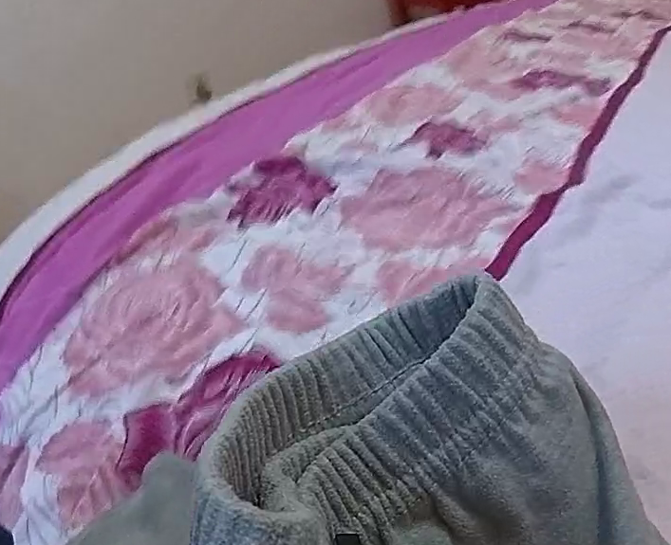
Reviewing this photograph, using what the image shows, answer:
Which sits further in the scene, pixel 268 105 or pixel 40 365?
pixel 268 105

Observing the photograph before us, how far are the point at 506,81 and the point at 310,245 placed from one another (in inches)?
14.80

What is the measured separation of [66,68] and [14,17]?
22.0 cm

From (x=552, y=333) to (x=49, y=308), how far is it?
1.174ft

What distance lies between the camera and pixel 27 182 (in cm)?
142.0

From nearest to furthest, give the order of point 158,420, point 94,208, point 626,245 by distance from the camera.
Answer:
point 158,420, point 626,245, point 94,208

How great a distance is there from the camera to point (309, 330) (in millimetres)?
336

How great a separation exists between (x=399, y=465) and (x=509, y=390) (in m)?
0.032

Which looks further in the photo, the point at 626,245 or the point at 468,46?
the point at 468,46

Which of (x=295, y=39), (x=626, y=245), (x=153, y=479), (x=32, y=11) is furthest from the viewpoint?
(x=295, y=39)

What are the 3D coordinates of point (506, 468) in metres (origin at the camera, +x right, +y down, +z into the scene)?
(0.041, 0.044, 0.127)

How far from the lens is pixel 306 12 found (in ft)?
6.472

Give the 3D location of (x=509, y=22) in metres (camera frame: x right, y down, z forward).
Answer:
(0.302, -0.451, 0.932)

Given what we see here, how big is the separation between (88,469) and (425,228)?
0.270 metres

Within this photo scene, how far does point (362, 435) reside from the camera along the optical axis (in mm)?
134

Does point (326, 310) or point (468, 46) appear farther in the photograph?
point (468, 46)

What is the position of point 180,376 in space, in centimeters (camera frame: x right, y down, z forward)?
(-9.4, 6.2, 34.1)

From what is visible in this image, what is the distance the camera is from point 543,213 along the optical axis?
1.308 feet

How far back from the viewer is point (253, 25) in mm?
1842

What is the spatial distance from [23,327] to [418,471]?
0.390 m

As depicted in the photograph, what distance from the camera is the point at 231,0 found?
1.749 m

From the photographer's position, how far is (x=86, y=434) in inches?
12.53

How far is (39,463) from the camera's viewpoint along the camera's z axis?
31.1 cm
